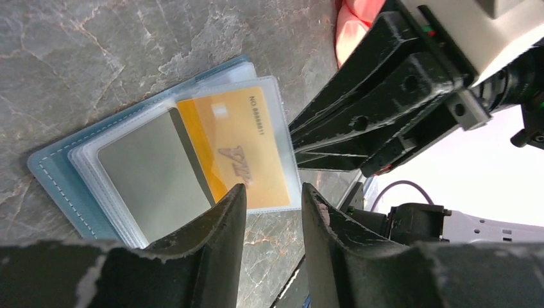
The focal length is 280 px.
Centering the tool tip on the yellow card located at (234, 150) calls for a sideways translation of 23 mm to the left.
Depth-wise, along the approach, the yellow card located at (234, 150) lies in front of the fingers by 28 mm.
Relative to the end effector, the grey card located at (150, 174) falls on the left.
